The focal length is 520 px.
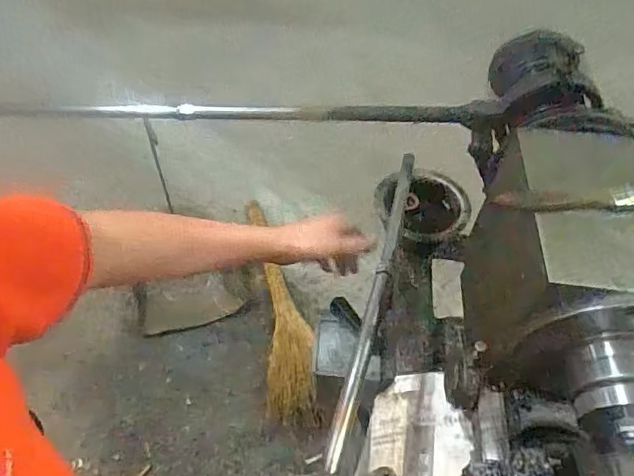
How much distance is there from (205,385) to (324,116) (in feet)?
3.190

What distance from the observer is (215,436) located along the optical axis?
1288mm

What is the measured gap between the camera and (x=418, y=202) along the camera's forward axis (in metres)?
0.782

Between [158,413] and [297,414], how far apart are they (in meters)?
0.354

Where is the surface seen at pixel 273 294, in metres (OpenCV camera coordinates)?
(-0.129, 0.167, 1.537)

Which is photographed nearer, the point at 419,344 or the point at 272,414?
the point at 419,344

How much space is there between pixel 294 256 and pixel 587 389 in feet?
1.029

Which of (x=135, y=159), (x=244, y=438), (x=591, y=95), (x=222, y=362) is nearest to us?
(x=591, y=95)

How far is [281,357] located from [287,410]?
0.483 ft

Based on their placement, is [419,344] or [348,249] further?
[419,344]

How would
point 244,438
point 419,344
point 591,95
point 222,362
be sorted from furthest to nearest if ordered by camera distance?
point 222,362, point 244,438, point 419,344, point 591,95

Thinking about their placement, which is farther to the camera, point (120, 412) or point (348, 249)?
point (120, 412)

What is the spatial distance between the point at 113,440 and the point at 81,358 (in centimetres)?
24.6

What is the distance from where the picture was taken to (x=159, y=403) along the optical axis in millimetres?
1336

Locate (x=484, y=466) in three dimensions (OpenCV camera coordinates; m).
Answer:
(0.141, 0.193, 0.441)

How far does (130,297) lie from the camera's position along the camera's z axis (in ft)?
4.927

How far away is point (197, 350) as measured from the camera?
1.434m

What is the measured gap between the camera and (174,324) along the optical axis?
147.8 centimetres

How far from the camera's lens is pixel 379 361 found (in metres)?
0.702

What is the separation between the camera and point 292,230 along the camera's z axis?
0.588 m

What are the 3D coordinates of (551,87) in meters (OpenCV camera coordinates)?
(0.255, -0.163, 0.572)

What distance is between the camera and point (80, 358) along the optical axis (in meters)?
1.370

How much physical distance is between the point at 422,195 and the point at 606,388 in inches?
17.56
